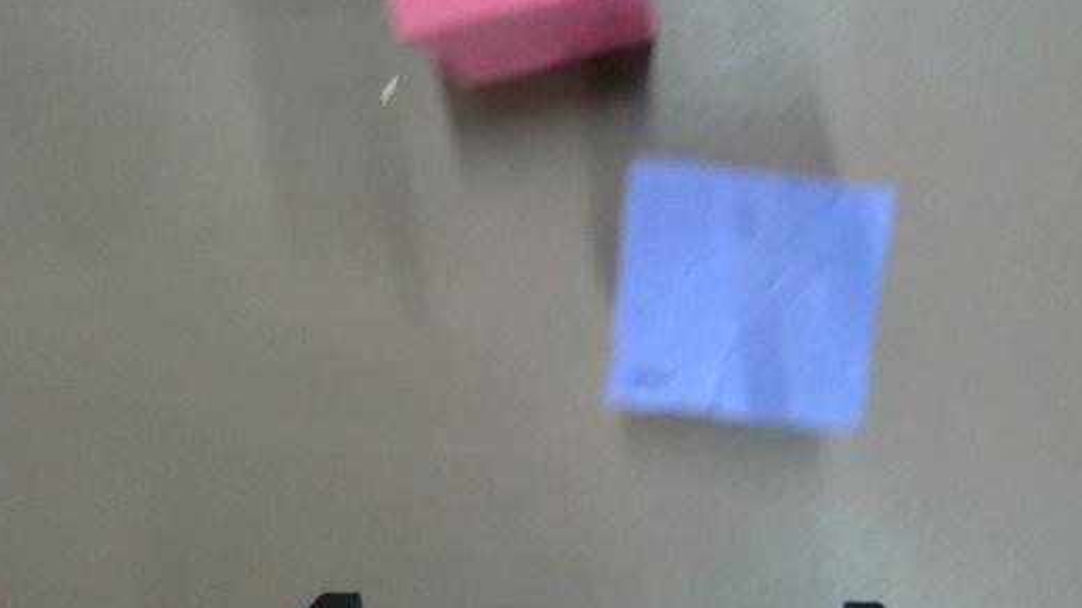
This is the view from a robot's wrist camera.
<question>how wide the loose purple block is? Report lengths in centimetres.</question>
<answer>6.2 centimeters</answer>
